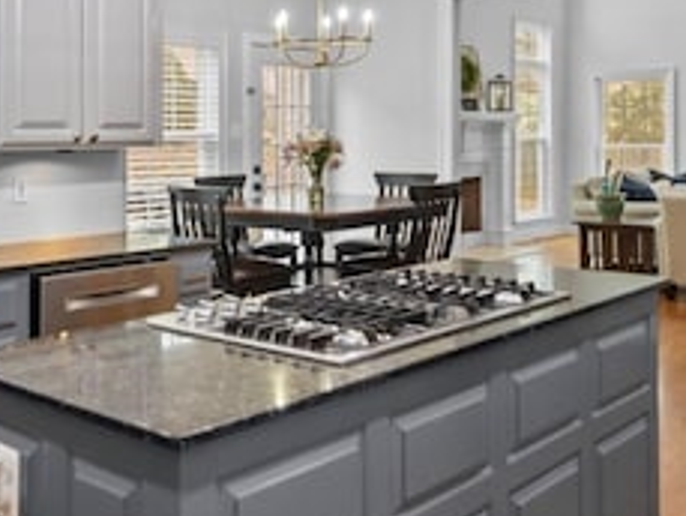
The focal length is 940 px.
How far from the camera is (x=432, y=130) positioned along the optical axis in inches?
301

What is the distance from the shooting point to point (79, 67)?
355 cm

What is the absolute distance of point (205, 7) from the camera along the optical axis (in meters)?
7.12

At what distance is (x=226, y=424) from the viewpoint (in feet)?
4.65

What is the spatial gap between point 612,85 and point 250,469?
1102cm

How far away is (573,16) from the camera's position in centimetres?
1172

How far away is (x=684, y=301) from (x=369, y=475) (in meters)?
6.45

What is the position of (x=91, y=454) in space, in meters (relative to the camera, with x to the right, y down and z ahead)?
(-0.40, 0.31, 1.50)

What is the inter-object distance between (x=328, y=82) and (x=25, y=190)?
485 cm

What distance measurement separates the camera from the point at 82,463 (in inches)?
59.6

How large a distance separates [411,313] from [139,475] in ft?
2.74

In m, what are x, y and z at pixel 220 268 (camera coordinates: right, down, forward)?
(-0.65, 0.04, 4.91)

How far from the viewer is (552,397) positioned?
2.25 m

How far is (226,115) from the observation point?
7.37 meters

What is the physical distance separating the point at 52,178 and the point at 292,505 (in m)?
2.66

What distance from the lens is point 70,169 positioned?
12.8ft

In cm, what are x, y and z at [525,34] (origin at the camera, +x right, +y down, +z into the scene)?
(210, -264, 1110)

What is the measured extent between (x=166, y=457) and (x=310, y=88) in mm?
7048
